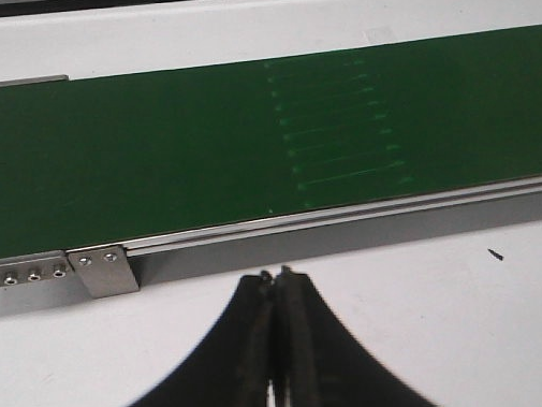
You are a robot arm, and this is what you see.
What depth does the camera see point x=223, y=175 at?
36.9 cm
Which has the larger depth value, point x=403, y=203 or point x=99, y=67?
Point x=99, y=67
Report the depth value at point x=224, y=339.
8.5 cm
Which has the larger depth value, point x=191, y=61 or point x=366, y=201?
Point x=191, y=61
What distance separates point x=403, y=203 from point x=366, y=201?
2.7 cm
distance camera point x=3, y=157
37.1 cm
